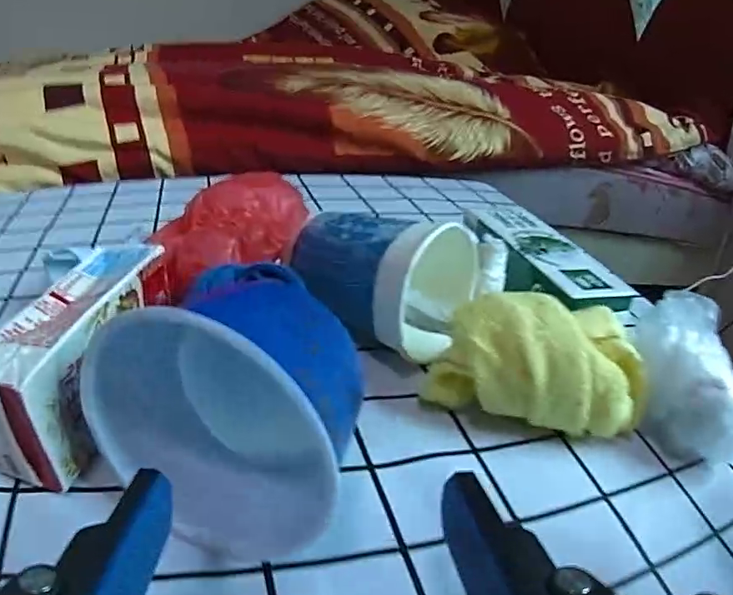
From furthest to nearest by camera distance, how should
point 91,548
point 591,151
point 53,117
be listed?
1. point 591,151
2. point 53,117
3. point 91,548

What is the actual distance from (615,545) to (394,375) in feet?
0.421

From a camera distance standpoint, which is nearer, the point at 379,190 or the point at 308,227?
the point at 308,227

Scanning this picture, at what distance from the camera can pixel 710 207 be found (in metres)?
0.837

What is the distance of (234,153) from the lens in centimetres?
51.4

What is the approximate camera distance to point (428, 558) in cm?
15.4

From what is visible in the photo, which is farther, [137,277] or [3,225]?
[3,225]

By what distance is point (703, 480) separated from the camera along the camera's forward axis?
0.194 m

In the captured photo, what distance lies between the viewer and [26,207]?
0.391 m

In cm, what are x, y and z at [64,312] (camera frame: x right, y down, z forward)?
(-11.2, 0.3, 16.7)

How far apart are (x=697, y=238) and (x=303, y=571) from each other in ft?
3.352

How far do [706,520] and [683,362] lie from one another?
0.234 feet

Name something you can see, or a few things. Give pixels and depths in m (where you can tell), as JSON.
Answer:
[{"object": "blue paper cup", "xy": [232, 413]}, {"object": "milk carton", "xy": [49, 364], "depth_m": 0.141}, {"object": "yellow cloth", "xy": [541, 364], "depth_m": 0.191}]

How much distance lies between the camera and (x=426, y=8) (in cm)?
135.6

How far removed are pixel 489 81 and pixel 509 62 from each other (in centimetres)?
76.2

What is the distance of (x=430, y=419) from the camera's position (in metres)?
0.218

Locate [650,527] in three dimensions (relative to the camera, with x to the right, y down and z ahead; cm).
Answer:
(12.0, 8.9, 17.0)

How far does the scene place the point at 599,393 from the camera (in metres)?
0.192
